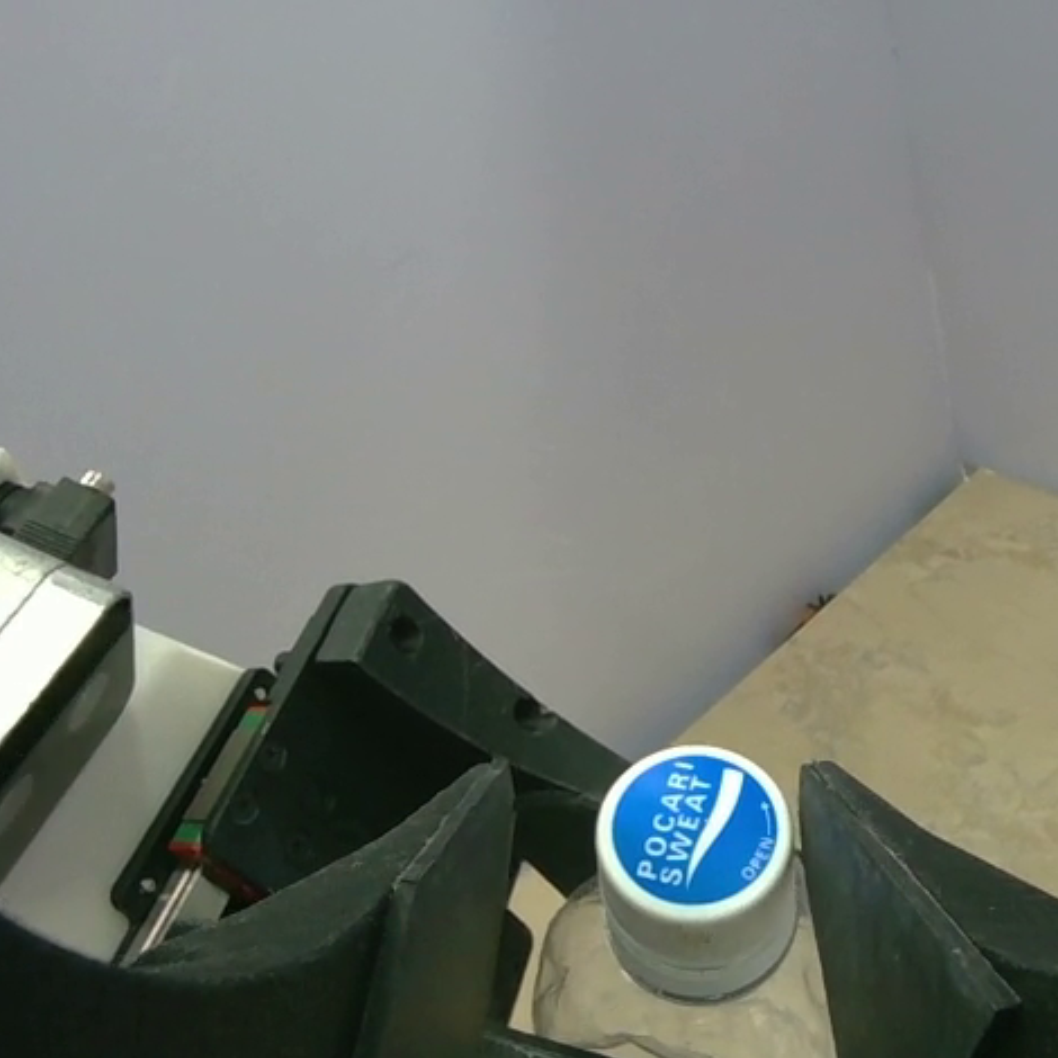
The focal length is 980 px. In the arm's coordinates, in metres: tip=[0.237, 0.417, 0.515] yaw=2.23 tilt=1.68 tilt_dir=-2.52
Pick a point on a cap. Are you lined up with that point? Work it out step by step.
Cap: at (696, 820)
Where the gripper would land, going straight down: (668, 817)
Offset right in the picture: about 0.005 m
Offset up in the picture: about -0.002 m
Picture right, in the arm's axes = (cos(yaw), sin(yaw)) = (cos(2.23), sin(2.23)) = (-0.612, 0.790)
Picture up, in the arm's axes = (-sin(yaw), cos(yaw)) = (-0.790, -0.612)
Move = offset right * picture right + offset up * picture up = 0.005 * (-0.612, 0.790) + (-0.002) * (-0.790, -0.612) = (-0.001, 0.005) m
Target = tip + move = (0.237, 0.417) + (-0.001, 0.005) = (0.236, 0.422) m
Distance to move = sqrt((-0.001)^2 + 0.005^2) = 0.005 m
Lined up (within 0.02 m)? 0.005 < 0.02, so yes
